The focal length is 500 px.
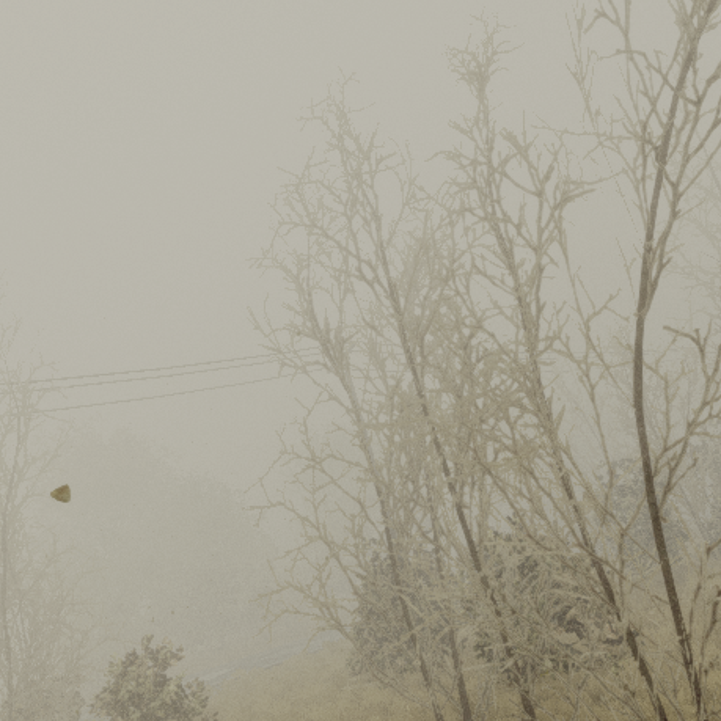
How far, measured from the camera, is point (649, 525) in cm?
1816

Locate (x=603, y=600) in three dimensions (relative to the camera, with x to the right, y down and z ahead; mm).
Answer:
(2634, 2669, 5602)

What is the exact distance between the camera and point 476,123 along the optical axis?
7.63 metres

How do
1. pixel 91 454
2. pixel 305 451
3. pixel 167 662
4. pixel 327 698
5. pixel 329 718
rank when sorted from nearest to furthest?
pixel 329 718, pixel 167 662, pixel 327 698, pixel 91 454, pixel 305 451

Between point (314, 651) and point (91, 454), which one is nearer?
point (314, 651)

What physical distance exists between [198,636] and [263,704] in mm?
22172

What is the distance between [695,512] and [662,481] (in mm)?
3385

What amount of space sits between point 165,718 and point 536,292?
12.0m

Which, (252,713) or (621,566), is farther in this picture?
(252,713)

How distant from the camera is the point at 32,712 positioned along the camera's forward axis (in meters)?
12.8

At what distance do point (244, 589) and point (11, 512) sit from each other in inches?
963

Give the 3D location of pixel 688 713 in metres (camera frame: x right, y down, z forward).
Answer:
(4.29, 4.71, 6.76)

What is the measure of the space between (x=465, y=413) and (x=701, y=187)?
689 inches

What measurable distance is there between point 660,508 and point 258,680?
17.0 metres

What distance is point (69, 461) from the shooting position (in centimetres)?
3428

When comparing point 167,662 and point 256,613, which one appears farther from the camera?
point 256,613

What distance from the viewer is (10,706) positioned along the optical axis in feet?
39.9

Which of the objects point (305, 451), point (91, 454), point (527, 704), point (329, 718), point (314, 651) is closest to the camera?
point (527, 704)

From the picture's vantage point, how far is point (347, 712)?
10747mm

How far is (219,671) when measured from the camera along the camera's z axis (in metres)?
23.5
